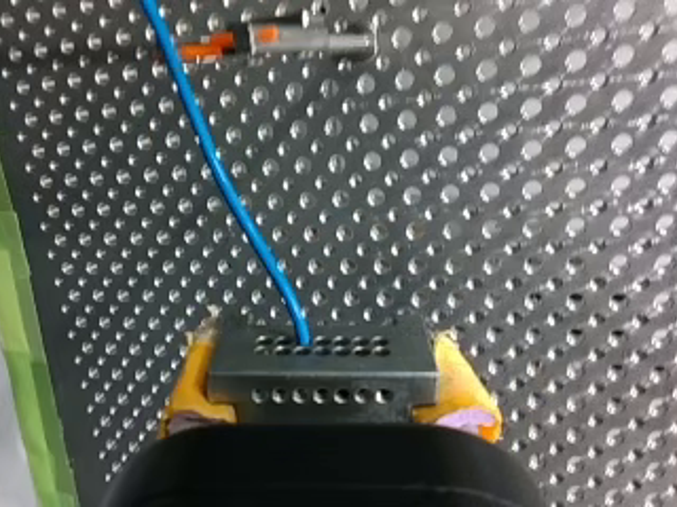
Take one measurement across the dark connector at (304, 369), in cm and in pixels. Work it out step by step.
True span ≈ 4.0 cm
Opposite edges: (208, 369), (437, 371)
Span in the image = √((437 − 208)² + (371 − 369)²) = 229 px
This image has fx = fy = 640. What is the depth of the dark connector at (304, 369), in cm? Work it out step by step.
Distance from the camera = focal length × true span / span in the image = 640 × 4.0 / 229 = 11.2 cm
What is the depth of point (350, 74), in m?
0.33
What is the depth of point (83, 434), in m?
0.48
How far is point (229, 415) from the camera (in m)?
0.11
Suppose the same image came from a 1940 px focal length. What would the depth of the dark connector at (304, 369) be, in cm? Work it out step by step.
Distance from the camera = focal length × true span / span in the image = 1940 × 4.0 / 229 = 33.9 cm
